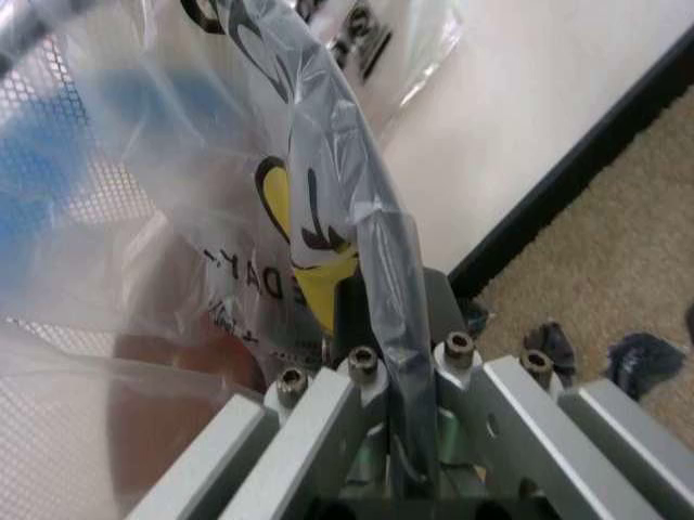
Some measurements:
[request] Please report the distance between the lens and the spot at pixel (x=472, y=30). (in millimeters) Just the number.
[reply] 329
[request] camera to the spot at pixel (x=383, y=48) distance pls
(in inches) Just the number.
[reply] 12.3
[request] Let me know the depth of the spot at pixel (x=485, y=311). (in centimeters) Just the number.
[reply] 44.8
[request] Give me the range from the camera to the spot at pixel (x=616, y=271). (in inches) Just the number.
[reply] 14.4
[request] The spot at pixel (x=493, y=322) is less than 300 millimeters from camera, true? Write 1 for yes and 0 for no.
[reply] 0
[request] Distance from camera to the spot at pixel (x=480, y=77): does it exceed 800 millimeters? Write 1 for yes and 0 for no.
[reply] 0
